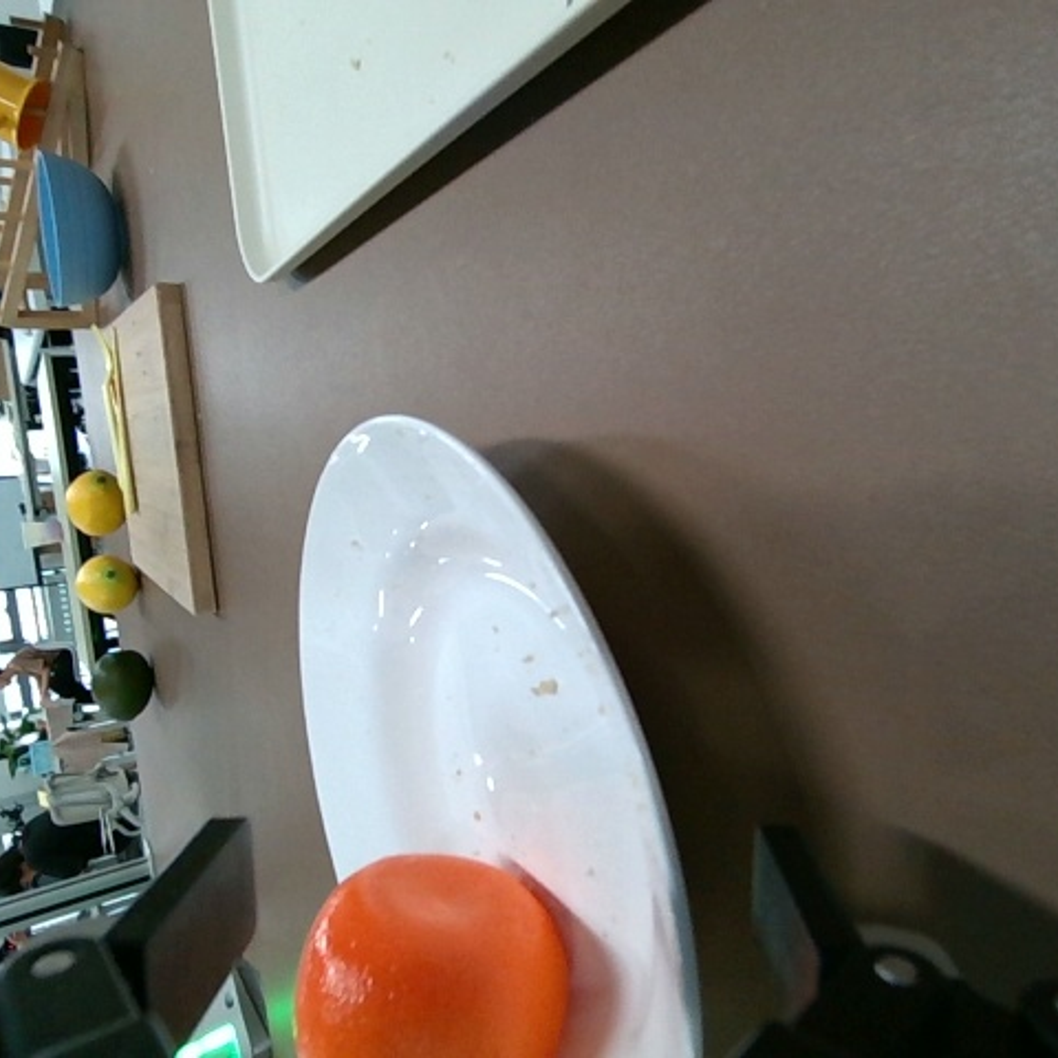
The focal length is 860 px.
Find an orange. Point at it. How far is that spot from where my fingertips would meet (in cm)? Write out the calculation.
Where the fingertips would meet: at (511, 843), depth ≈ 16.4 cm
Orange: at (433, 957), depth ≈ 21.9 cm
Ahead = object depth - fingertip depth = 21.9 - 16.4 = 5.5 cm
Right of the fingertips ≈ -2.4 cm
Down from the fingertips ≈ 5.0 cm
Distance = √(ahead² + right² + down²) = √(5.5² + (-2.4)² + 5.0²) = 7.8 cm
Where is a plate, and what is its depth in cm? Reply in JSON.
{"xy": [470, 717], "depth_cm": 27.9}
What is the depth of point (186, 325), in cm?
59.4
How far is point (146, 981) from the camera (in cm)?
11.2
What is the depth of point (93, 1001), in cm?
9.8
